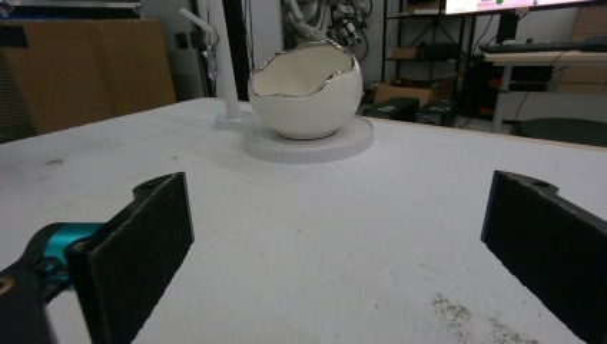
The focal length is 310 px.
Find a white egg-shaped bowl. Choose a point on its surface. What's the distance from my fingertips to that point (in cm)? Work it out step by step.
Where the fingertips would meet: at (327, 189), depth ≈ 11.2 cm
White egg-shaped bowl: at (307, 82), depth ≈ 40.5 cm
Forward = object depth - fingertip depth = 40.5 - 11.2 = 29.3 cm
Right of the fingertips ≈ -0.4 cm
Down from the fingertips ≈ -12.3 cm
Distance = sqrt(forward^2 + right^2 + down^2) = sqrt(29.3^2 + (-0.4)^2 + (-12.3)^2) = 31.8 cm
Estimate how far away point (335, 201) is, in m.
0.260
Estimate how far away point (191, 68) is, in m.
1.706
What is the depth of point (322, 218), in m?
0.237
